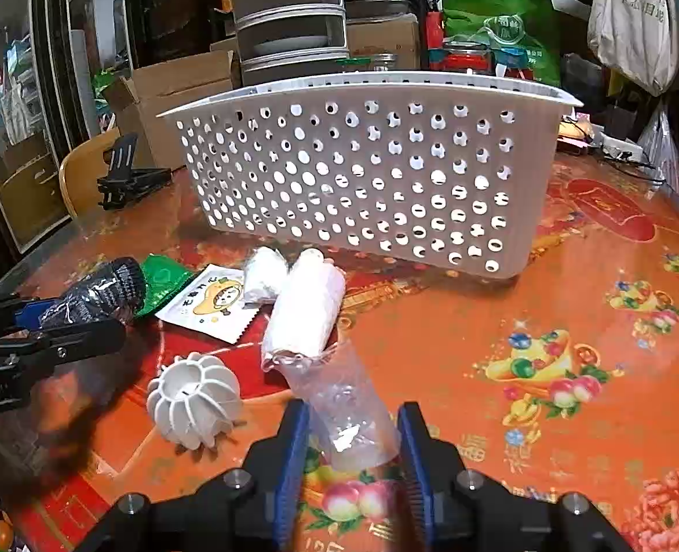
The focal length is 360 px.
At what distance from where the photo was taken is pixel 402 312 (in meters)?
0.209

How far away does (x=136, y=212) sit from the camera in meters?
0.427

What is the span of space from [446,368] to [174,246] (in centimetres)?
27.2

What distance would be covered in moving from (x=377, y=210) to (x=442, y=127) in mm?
68

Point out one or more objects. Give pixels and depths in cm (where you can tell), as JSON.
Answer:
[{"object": "white rolled cloth", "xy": [305, 314], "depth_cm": 17.4}, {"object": "clear plastic bag", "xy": [351, 411]}, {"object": "white perforated basket", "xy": [372, 180], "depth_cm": 20.1}, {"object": "white ribbed ball", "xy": [192, 406], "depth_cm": 12.6}, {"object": "red patterned table", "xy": [616, 353], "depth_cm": 15.8}, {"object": "cartoon sachet", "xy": [214, 302], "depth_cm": 21.9}]

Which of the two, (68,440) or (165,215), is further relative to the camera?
(165,215)

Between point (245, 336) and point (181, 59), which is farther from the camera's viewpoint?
point (181, 59)

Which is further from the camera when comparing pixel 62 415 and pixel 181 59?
pixel 181 59

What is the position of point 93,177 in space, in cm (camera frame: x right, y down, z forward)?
(-52.3, -22.6, 61.1)

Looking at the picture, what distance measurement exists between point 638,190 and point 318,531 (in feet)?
1.872

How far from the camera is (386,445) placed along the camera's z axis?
121 millimetres

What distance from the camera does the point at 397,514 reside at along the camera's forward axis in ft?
0.371

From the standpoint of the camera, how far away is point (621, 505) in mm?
91

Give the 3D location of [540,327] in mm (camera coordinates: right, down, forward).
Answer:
(118, 28, 184)

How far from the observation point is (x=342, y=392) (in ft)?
0.443

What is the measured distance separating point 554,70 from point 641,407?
1154 millimetres

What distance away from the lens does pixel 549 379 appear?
154 millimetres

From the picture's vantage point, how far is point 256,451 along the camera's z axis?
3.27 inches
